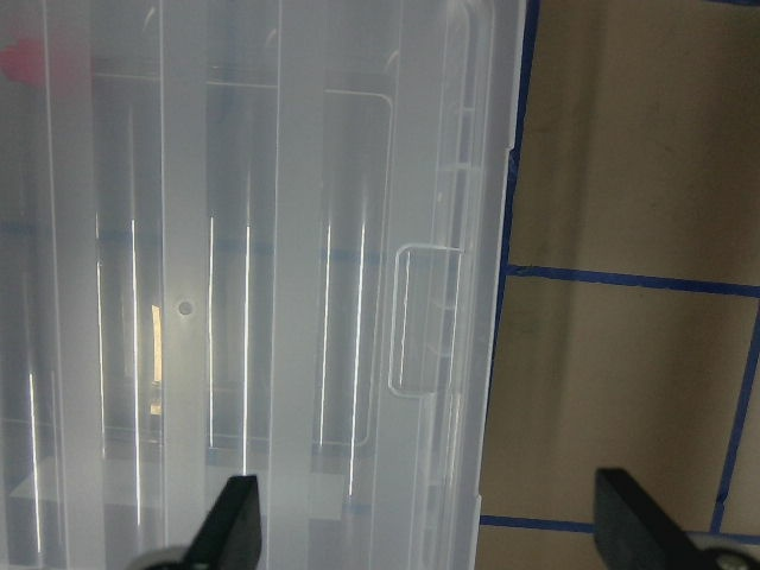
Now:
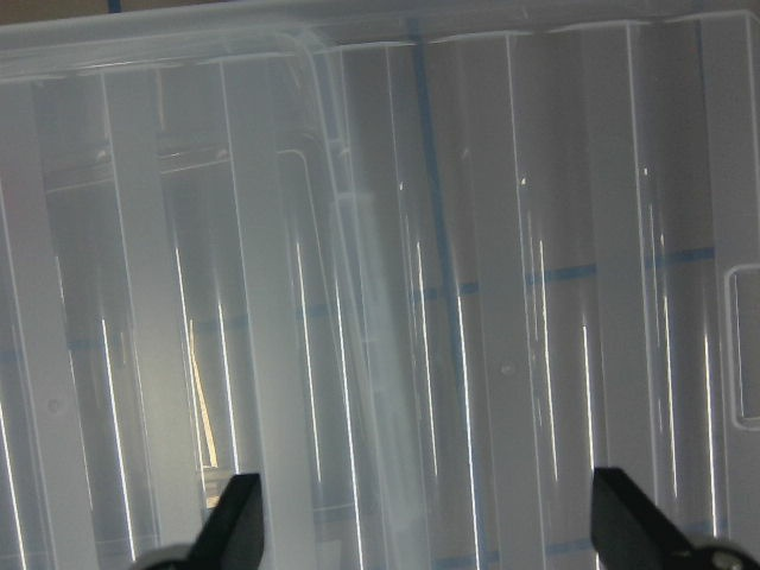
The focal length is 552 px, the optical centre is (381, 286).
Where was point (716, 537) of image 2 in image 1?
hidden
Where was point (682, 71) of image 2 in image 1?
out of view
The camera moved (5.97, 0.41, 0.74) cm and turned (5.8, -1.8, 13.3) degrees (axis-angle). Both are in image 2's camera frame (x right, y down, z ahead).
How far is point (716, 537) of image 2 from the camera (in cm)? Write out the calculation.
In image 1: hidden, so can't triangulate
Estimated depth ≈ 47.6 cm
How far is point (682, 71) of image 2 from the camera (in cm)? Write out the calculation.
In image 1: out of view, so can't triangulate
Estimated depth ≈ 45.3 cm
